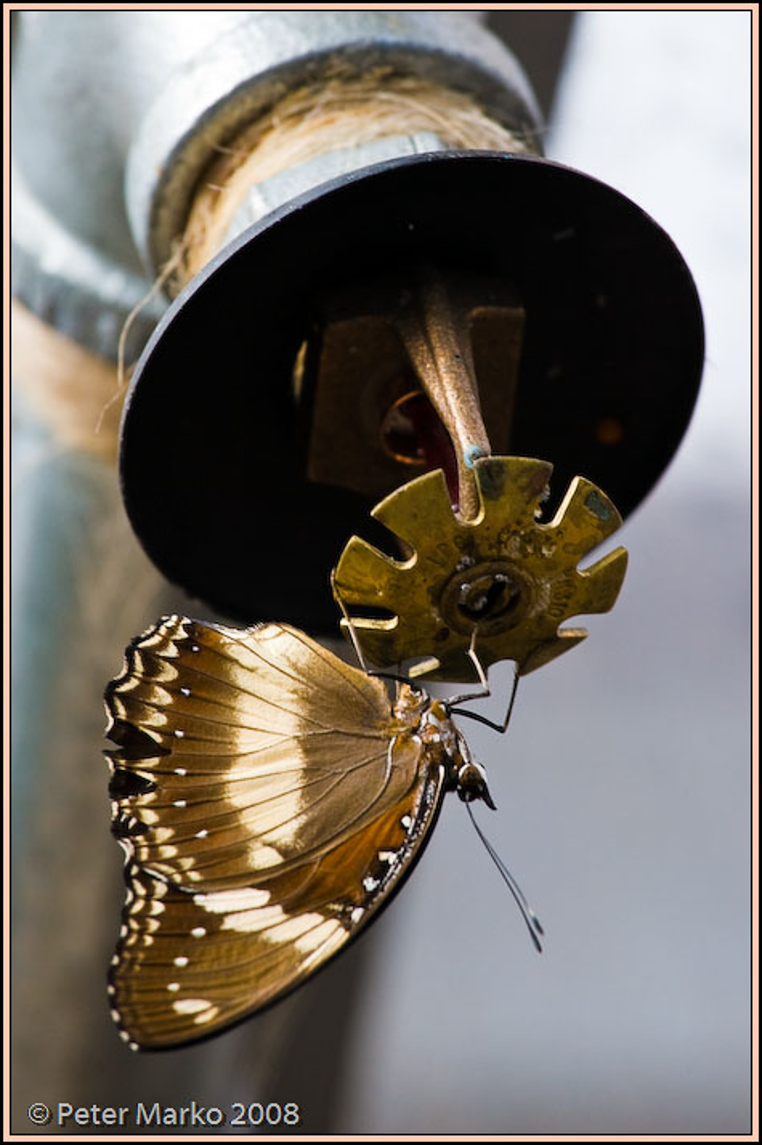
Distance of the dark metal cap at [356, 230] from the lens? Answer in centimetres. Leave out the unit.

23.1

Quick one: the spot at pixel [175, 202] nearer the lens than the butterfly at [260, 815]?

No

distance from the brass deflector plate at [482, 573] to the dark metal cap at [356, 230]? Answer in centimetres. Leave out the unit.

4.4

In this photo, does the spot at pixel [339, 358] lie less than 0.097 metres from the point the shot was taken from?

No

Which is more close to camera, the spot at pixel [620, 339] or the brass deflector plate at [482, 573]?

brass deflector plate at [482, 573]

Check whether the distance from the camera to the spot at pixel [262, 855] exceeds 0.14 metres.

Yes

